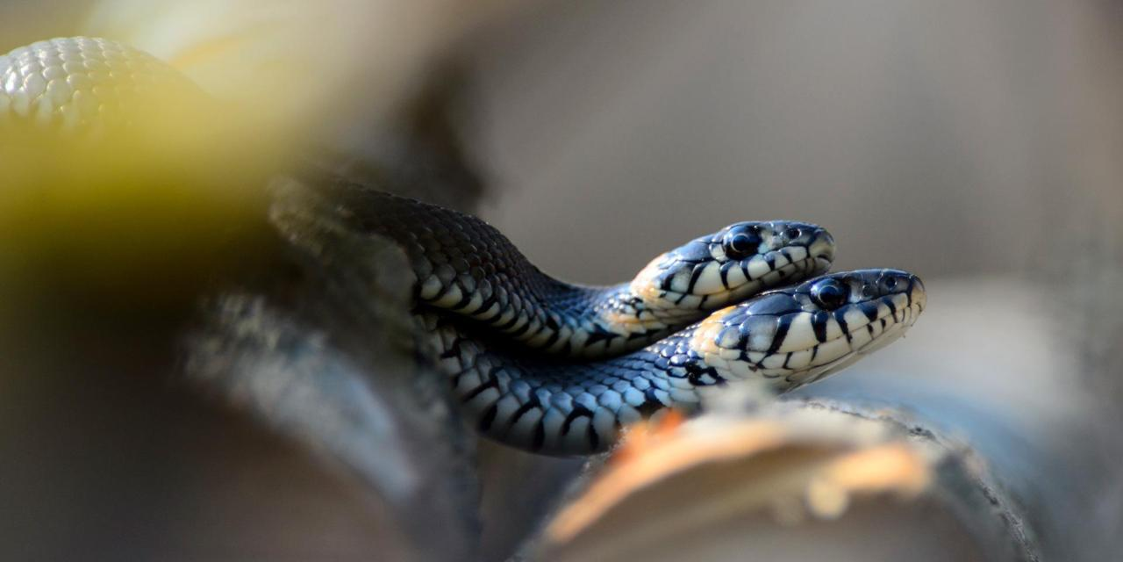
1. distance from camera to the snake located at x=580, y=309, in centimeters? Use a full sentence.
The snake located at x=580, y=309 sits 13.3 cm from the camera.
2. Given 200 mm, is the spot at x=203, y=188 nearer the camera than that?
yes
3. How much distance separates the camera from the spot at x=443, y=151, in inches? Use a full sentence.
From the lens, the spot at x=443, y=151 is about 4.9 in away.
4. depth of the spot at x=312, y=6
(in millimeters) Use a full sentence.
The camera sees the spot at x=312, y=6 at a depth of 112 mm.
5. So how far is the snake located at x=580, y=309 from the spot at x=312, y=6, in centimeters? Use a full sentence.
The snake located at x=580, y=309 and the spot at x=312, y=6 sit about 4.4 cm from each other.
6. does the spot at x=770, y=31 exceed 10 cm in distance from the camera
yes
